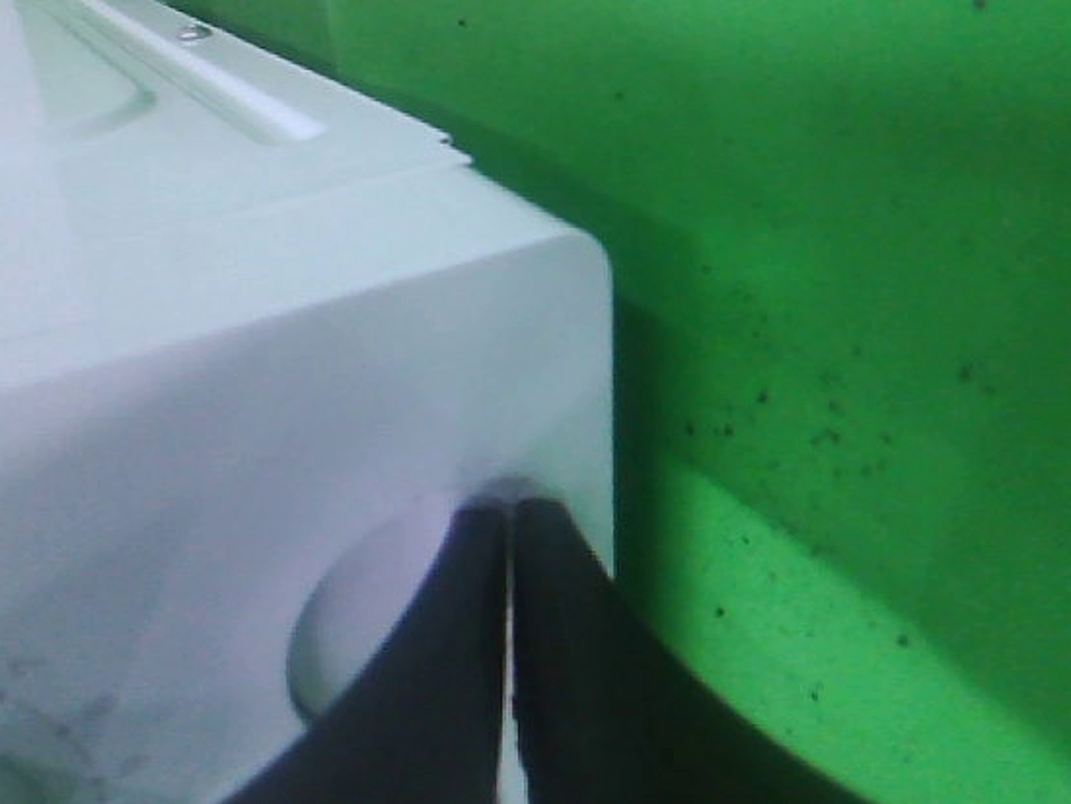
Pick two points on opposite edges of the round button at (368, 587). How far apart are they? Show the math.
Physical size: about 2.7 cm
Endpoints: (293, 697), (432, 495)
Apparent size = sqrt((432 - 293)^2 + (697 - 495)^2) = 245 px
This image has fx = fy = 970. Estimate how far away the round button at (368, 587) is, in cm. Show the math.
Depth = focal length * physical size / apparent size = 970 * 2.7 / 245 = 10.7 cm
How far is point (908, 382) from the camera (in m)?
0.10
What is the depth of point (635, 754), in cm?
6.8
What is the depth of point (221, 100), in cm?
17.0
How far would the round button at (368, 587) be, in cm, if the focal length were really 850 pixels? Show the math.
Depth = focal length * physical size / apparent size = 850 * 2.7 / 245 = 9.4 cm
